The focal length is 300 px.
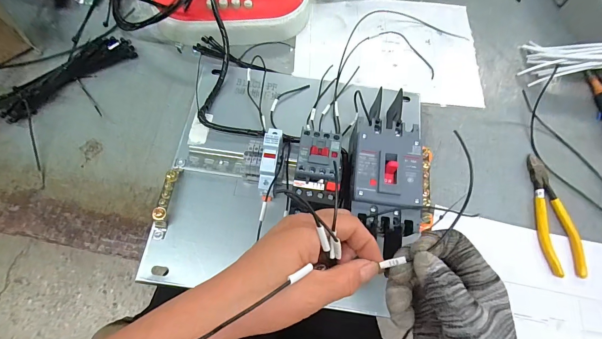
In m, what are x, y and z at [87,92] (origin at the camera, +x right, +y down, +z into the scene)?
(-0.306, -0.110, 0.432)

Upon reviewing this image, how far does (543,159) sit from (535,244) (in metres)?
0.13

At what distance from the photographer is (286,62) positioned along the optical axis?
47.4 cm

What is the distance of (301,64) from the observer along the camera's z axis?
1.560 ft

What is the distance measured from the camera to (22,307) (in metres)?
0.87

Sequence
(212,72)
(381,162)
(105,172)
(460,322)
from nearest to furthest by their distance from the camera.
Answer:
1. (460,322)
2. (381,162)
3. (105,172)
4. (212,72)

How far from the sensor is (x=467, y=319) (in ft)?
0.62

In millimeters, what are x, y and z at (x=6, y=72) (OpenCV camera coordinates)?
(-435, -144, 446)

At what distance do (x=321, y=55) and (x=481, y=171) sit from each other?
0.29 m

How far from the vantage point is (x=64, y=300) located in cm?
87.8

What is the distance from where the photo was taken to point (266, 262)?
8.26 inches

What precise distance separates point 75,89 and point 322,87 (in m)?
0.35

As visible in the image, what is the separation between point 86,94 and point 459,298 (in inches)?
20.07

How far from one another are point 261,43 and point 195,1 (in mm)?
110

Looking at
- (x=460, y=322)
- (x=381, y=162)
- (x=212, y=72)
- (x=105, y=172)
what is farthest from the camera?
(x=212, y=72)

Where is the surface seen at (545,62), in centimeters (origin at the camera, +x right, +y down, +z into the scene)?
(38.2, -16.7, 47.1)

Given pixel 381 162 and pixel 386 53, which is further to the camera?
pixel 386 53

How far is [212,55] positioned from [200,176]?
20.4 centimetres

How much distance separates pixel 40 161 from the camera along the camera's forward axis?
0.39 metres

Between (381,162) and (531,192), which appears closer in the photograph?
(381,162)

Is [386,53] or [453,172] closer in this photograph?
[453,172]

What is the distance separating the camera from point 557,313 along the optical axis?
1.193ft

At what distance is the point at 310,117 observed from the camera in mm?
420
